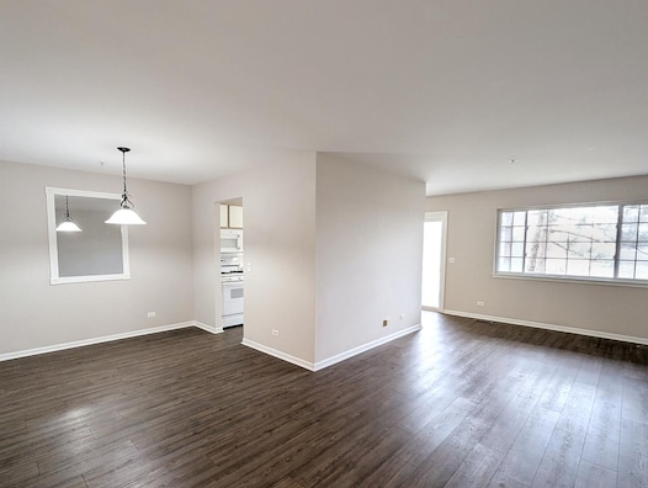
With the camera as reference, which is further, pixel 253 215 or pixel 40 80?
pixel 253 215

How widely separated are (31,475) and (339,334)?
10.6 ft

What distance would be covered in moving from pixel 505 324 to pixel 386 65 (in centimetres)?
612

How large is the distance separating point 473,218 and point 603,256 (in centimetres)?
217

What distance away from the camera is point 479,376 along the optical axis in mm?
3916

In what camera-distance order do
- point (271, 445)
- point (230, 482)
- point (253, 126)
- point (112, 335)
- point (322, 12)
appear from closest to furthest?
1. point (322, 12)
2. point (230, 482)
3. point (271, 445)
4. point (253, 126)
5. point (112, 335)

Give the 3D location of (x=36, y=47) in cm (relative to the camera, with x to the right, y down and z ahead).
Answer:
(-167, -113, 172)

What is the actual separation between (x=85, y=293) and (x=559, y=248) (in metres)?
8.40

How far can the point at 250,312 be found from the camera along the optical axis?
15.4 ft

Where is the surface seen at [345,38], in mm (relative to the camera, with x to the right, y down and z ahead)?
(103, -1121, 1800)

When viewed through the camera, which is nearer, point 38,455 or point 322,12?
point 322,12

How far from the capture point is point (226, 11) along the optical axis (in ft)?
5.06

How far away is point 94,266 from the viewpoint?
475cm

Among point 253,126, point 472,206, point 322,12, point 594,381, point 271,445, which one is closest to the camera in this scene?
point 322,12

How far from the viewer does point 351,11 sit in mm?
1590

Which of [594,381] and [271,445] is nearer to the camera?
[271,445]

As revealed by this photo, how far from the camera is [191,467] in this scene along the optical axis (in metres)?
2.08

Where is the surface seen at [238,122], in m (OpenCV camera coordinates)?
(-0.82, -1.12, 2.92)

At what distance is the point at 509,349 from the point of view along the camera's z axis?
4994 millimetres

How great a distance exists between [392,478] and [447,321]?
5.01 meters

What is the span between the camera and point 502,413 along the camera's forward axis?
307cm

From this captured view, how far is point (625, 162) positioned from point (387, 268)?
3.41m

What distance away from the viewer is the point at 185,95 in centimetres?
237
